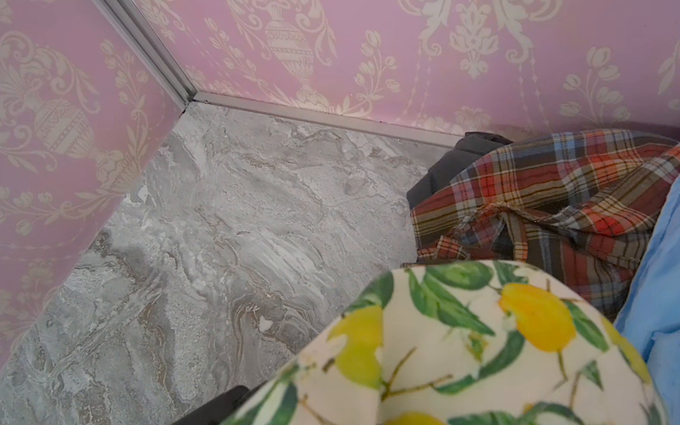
The spot at pixel column 153, row 64 is at a depth of 79 centimetres.
The depth of the spot at pixel column 313, row 218 is 58 centimetres.
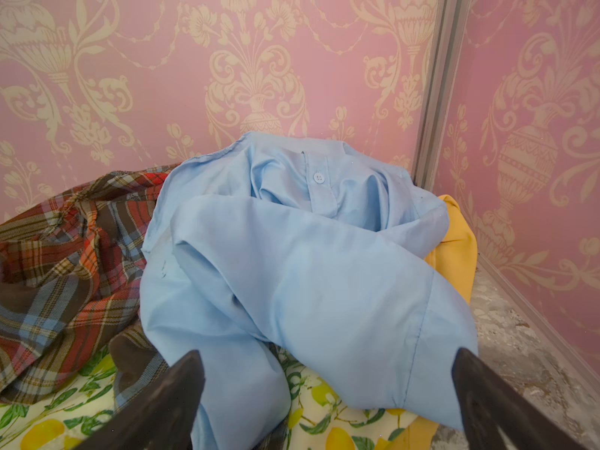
The spot at pixel column 328, row 273 is at a depth of 21 centimetres.
The depth of the spot at pixel column 192, row 182 is 30 centimetres.
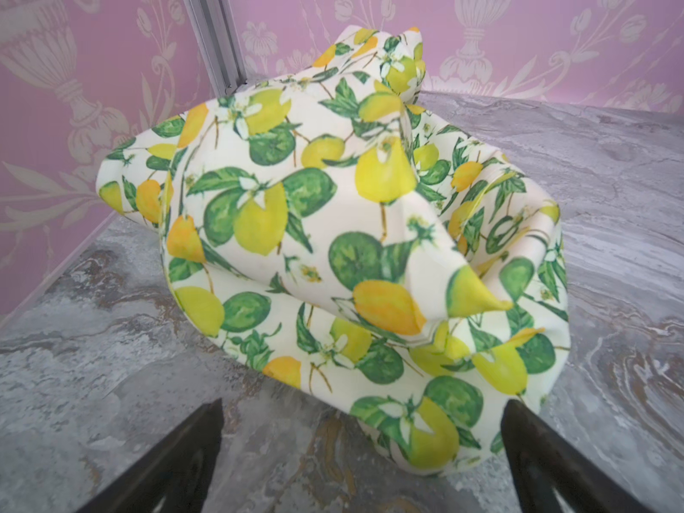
The spot at pixel column 437, row 324 is at a depth of 9 centimetres.
The depth of the spot at pixel column 434, row 53 is 35 centimetres.
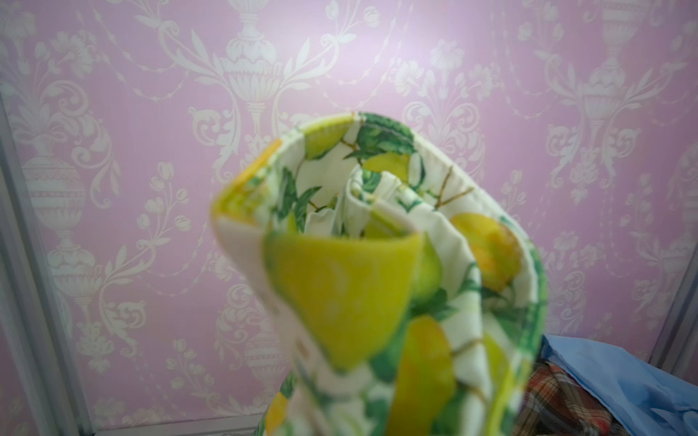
The spot at pixel column 223, row 30 is at a depth of 32 centimetres.
The depth of the spot at pixel column 568, row 91 is 40 centimetres.
